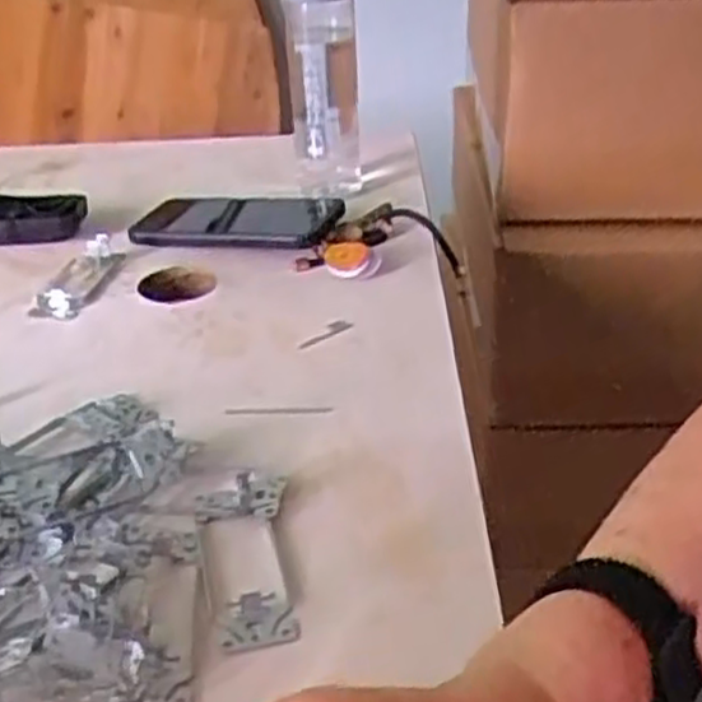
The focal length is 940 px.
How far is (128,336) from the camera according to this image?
1.956 feet

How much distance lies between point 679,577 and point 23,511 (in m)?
0.29

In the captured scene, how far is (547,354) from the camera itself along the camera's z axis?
937 mm

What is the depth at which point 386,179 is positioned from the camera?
805 millimetres

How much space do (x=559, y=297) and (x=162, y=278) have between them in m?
0.41

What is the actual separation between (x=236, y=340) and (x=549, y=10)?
0.39 meters

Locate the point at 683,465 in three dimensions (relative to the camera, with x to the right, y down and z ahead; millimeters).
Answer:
(130, 45, 369)

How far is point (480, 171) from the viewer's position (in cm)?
104.0

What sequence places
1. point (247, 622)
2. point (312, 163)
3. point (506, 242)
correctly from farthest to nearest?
1. point (506, 242)
2. point (312, 163)
3. point (247, 622)

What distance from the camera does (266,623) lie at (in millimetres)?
397

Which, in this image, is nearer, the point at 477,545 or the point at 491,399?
the point at 477,545

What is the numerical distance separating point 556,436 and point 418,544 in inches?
22.60

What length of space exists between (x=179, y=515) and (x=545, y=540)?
62.7 centimetres

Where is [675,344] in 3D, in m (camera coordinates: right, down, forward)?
(0.322, -0.006, 0.941)

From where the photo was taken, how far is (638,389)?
3.168 ft

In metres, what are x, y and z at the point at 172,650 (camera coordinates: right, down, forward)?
(-0.071, 0.119, 0.371)

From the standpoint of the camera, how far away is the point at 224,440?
0.50m

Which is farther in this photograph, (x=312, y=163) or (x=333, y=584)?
(x=312, y=163)

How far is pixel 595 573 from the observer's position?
33.2 cm

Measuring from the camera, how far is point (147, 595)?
0.41 meters

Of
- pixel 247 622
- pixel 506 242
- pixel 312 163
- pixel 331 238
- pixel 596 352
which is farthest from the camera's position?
pixel 596 352

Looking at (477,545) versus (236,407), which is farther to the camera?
(236,407)

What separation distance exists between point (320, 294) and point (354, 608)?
0.28m
